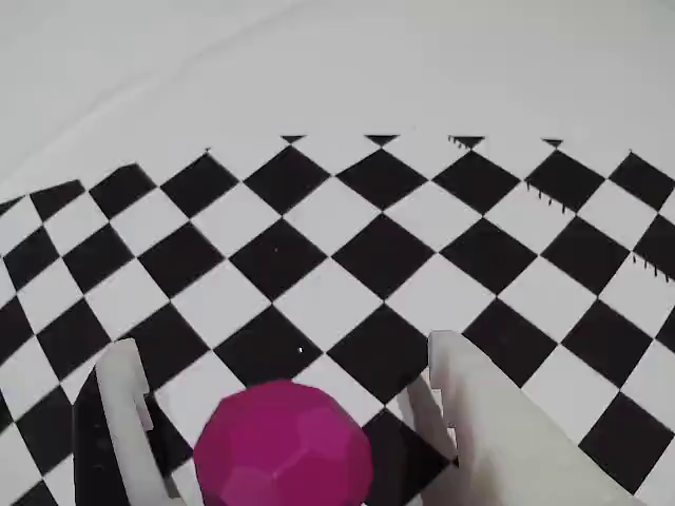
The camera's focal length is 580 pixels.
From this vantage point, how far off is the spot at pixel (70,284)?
147mm.
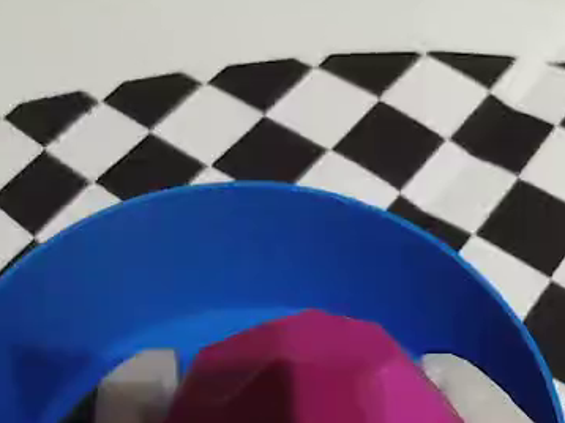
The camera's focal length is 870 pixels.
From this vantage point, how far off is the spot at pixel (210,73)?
229mm.
